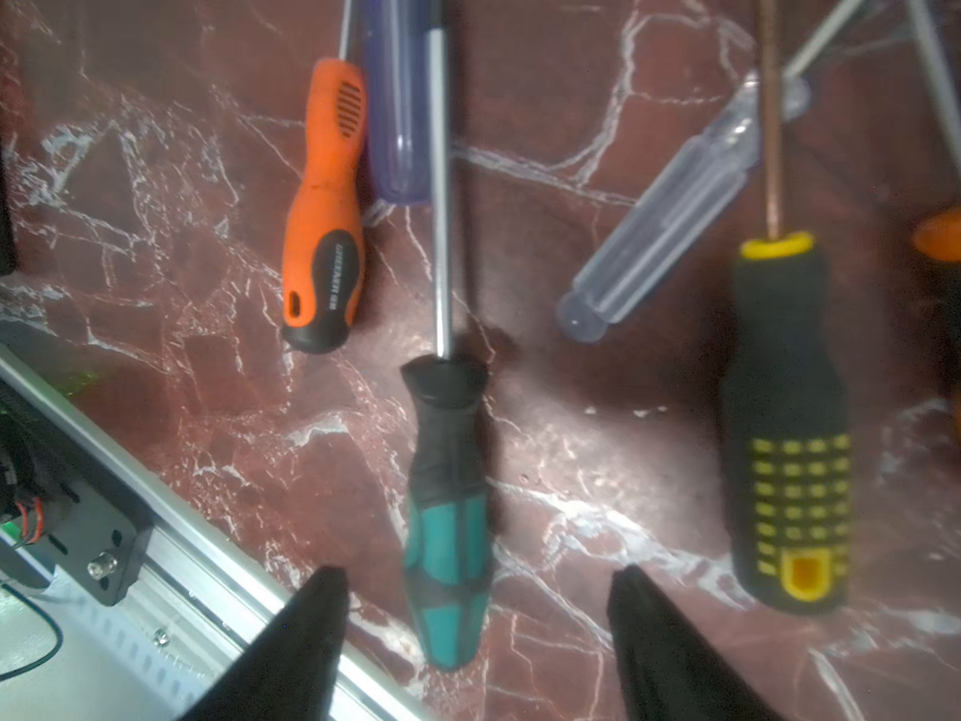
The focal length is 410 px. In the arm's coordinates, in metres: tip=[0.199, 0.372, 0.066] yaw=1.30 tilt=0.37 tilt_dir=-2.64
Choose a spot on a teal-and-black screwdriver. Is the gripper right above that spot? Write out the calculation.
Teal-and-black screwdriver: pixel (447, 549)
Where the gripper would land: (518, 473)
Offset right in the picture ≈ -0.016 m
Offset up in the picture ≈ -0.009 m
Picture right, in the arm's axes = (cos(yaw), sin(yaw)) = (cos(1.30), sin(1.30)) = (0.267, 0.964)
Picture up, in the arm's axes = (-sin(yaw), cos(yaw)) = (-0.964, 0.267)
Move = offset right * picture right + offset up * picture up = -0.016 * (0.267, 0.964) + (-0.009) * (-0.964, 0.267) = (0.004, -0.018) m
New position = tip + move = (0.199, 0.372) + (0.004, -0.018) = (0.203, 0.354) m
Length of the move = sqrt(0.004^2 + (-0.018)^2) = 0.018 m
Lined up (within 0.02 m)? 0.018 < 0.02, so yes
